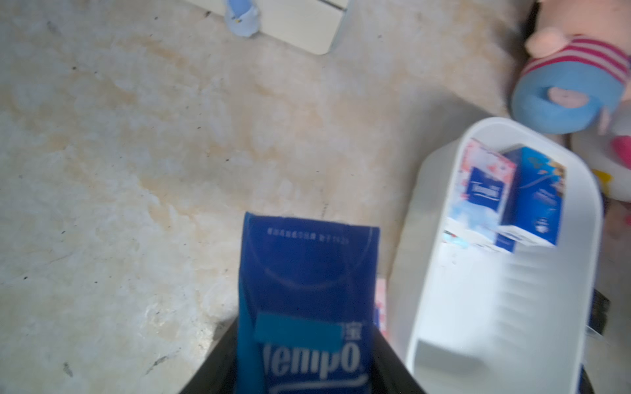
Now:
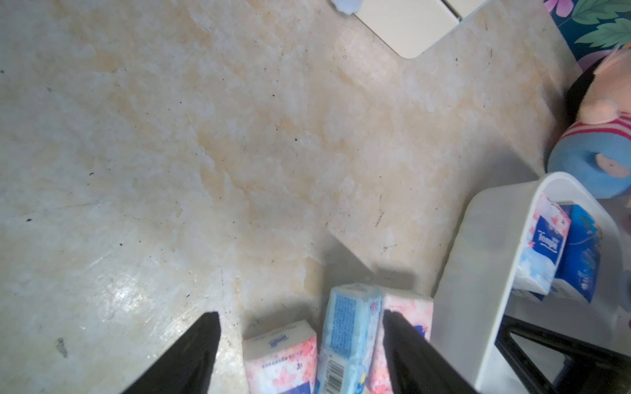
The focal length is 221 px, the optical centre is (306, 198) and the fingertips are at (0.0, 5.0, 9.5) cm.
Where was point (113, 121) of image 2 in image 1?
[71, 187]
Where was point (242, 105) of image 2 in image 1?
[173, 144]
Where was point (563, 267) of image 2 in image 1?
[514, 213]
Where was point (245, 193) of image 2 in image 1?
[189, 217]
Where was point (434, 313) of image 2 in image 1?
[388, 289]
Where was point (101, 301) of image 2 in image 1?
[90, 329]
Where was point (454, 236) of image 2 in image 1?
[407, 207]
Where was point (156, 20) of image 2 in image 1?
[88, 97]
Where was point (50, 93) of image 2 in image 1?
[21, 179]
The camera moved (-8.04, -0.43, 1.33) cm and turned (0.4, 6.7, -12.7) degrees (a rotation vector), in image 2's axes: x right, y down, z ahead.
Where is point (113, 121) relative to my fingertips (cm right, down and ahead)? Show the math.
In image 1: (71, 187)
Lens distortion: small
Without the rotation = (71, 187) rotated by (-0.4, -6.7, 12.7) degrees = (18, 125)
Shift in x = 18 - 113 = -95 px
Pixels from centre = 18 - 306 = -288 px
Depth = (focal length · move right - pixels from centre · move ahead) / shift = (221 · (-8.04) - (-288) · 1.33) / (-95) = (-1776.84 - (-383.04)) / (-95) = -1393.8 / (-95) = 14.7 cm
Right of the camera ≈ -12.9 cm
Down from the camera ≈ -4.8 cm
Offset = (right, down, depth) - fingertips = (-12.9, -4.8, 14.7) - (0.0, 5.0, 9.5) = (-12.9, -9.8, 5.2) cm
If I closed now, would that point be between the fingertips? no
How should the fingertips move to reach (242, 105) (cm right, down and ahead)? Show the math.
In image 1: (173, 144)
Lens distortion: small
Without the rotation = (173, 144) rotated by (-0.4, -6.7, 12.7) degrees = (152, 108)
Shift in x = 152 - 242 = -90 px
Pixels from centre = 152 - 306 = -154 px
Depth = (focal length · move right - pixels from centre · move ahead) / shift = (221 · (-8.04) - (-154) · 1.33) / (-90) = (-1776.84 - (-204.82)) / (-90) = -1572.02 / (-90) = 17.5 cm
Right of the camera ≈ -5.1 cm
Down from the camera ≈ -6.9 cm
Offset = (right, down, depth) - fingertips = (-5.1, -6.9, 17.5) - (0.0, 5.0, 9.5) = (-5.1, -11.9, 8.0) cm
If I closed now, would that point be between the fingertips? no
